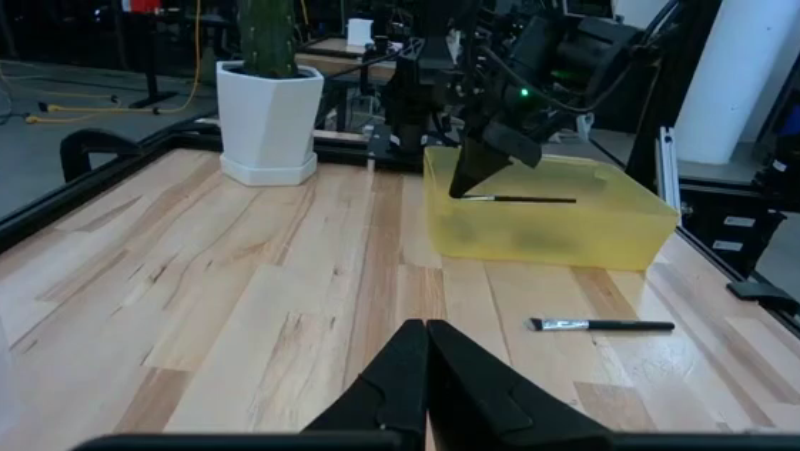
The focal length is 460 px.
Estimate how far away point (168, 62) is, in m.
4.449
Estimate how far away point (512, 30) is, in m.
0.470
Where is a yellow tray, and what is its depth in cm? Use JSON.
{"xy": [608, 230], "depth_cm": 47.1}
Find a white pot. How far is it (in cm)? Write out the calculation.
Pixel: (268, 107)
Edge pixels: (270, 79), (270, 184)
Apparent size = 184 - 79 = 105 px
Actual size ~ 13.3 cm
Distance from the camera = focal length * actual size / apparent size = 460 * 13.3 / 105 = 58.3 cm
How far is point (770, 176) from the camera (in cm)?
72.1
